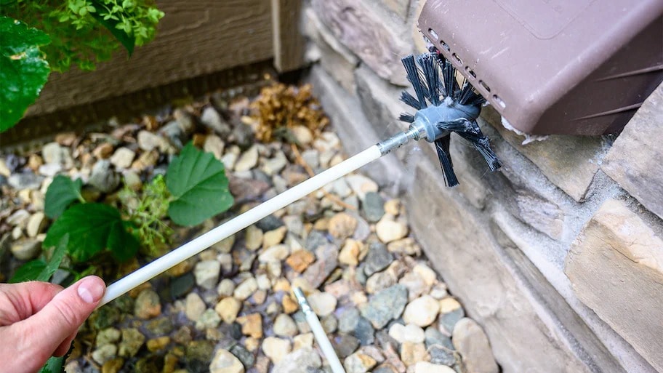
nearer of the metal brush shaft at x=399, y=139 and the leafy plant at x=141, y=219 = The metal brush shaft
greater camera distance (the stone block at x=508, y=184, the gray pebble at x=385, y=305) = The gray pebble
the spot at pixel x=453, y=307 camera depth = 825 mm
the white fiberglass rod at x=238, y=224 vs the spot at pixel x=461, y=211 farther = The spot at pixel x=461, y=211
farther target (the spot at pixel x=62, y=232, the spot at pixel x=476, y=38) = The spot at pixel x=62, y=232
